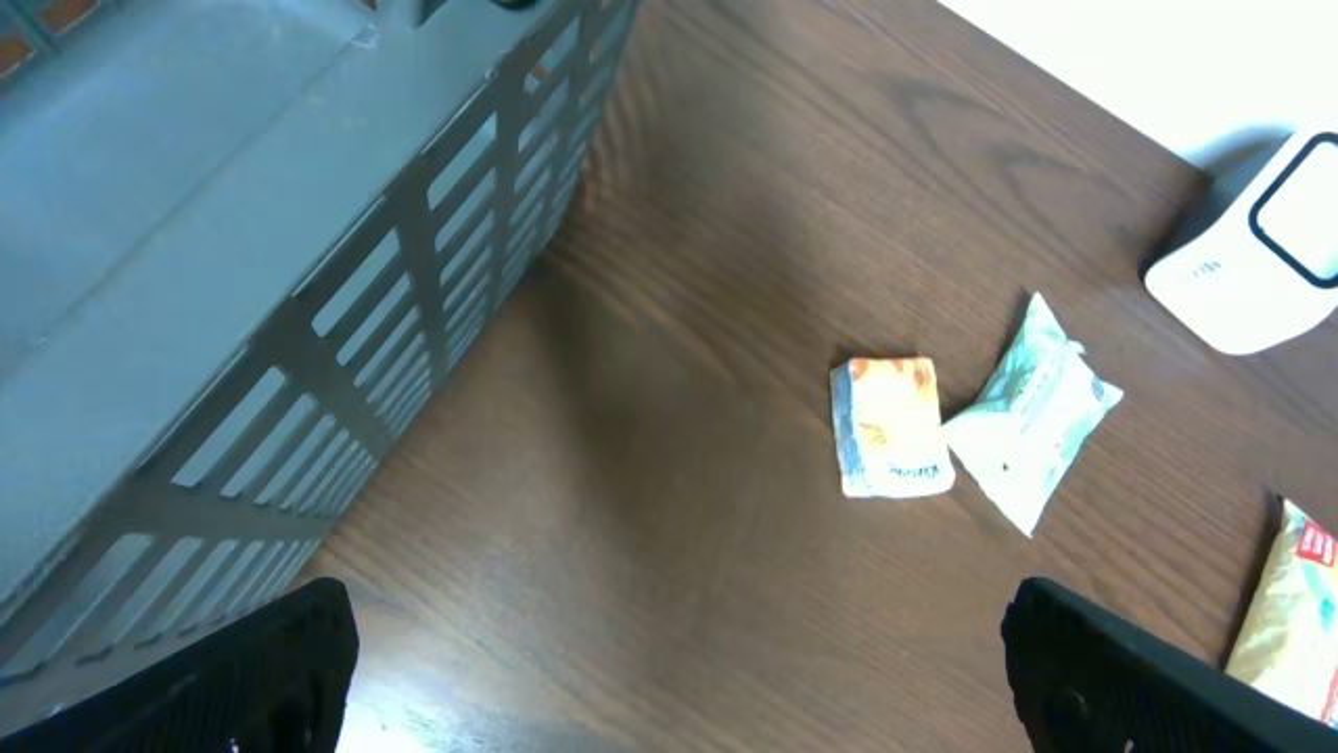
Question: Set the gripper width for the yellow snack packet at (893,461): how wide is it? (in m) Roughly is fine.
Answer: 0.06

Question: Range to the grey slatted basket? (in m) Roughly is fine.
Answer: 0.09

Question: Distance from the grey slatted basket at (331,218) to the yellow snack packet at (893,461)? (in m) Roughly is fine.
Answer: 0.32

